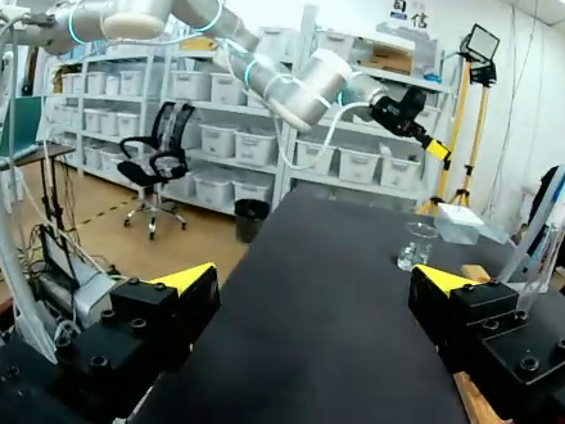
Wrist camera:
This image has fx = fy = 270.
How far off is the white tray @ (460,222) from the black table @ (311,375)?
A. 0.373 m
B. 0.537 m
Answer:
B
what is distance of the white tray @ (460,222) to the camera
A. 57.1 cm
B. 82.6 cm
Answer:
A
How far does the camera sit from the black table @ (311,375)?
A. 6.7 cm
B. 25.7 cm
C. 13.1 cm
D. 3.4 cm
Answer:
B
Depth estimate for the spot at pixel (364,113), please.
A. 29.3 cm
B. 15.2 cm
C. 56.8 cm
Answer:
C
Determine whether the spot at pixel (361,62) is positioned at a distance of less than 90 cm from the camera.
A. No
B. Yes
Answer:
A
